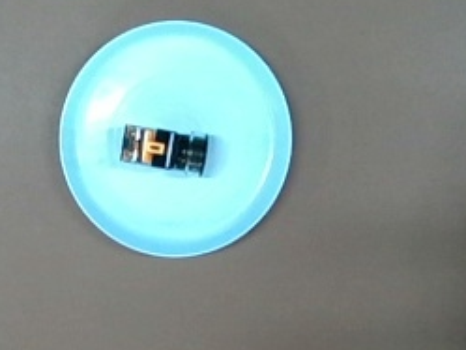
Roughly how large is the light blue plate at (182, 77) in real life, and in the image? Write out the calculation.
Physical size ~ 18.6 cm
Edge pixels: (175, 21), (175, 257)
Size in pixels = 257 - 21 = 236 px
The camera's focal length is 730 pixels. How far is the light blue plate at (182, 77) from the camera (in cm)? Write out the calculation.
Distance from the camera = focal length * physical size / size in pixels = 730 * 18.6 / 236 = 57.5 cm
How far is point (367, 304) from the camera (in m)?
0.61
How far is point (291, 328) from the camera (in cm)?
62.1
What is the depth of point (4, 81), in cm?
59.0
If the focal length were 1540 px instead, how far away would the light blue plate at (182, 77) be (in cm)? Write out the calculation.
Distance from the camera = focal length * physical size / size in pixels = 1540 * 18.6 / 236 = 121.4 cm
